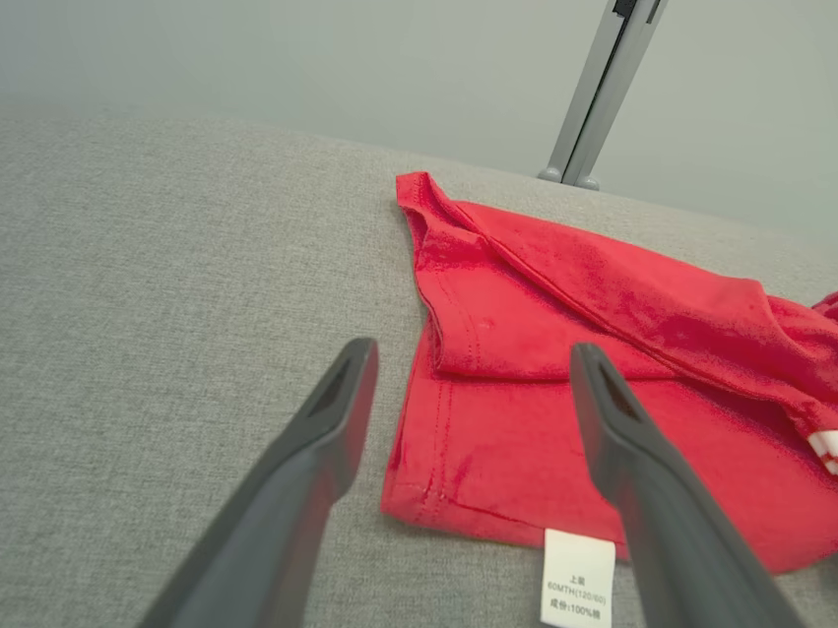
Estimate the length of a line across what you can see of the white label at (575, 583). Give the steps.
Physical span: about 2.5 cm
Edge pixels: (543, 581), (612, 586)
Span in the image = sqrt((612 - 543)^2 + (586 - 581)^2) = 69 px
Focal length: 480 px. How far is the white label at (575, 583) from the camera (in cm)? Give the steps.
Depth = focal length * physical span / span in the image = 480 * 2.5 / 69 = 17.4 cm
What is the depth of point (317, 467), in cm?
7.5
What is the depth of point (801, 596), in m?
0.188
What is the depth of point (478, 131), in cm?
72.9
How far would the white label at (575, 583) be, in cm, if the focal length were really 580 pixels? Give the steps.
Depth = focal length * physical span / span in the image = 580 * 2.5 / 69 = 21.0 cm
